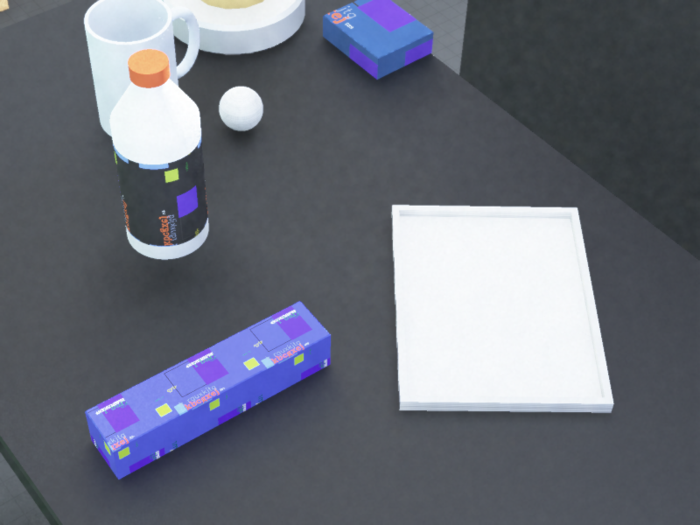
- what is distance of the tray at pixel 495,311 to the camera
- About 987 millimetres from the camera.
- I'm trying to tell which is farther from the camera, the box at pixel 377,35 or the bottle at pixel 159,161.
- The farther one is the box.
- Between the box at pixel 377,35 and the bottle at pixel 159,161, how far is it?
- Around 335 millimetres, point to point.
